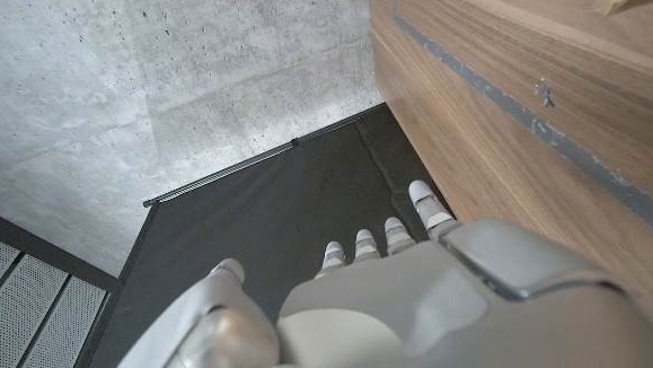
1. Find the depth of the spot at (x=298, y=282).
505 millimeters
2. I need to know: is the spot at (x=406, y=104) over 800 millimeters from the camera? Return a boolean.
false
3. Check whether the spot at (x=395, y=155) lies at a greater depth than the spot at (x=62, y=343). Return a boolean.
false
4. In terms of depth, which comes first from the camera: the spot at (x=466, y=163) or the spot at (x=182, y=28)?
the spot at (x=466, y=163)
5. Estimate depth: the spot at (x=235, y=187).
805 millimeters
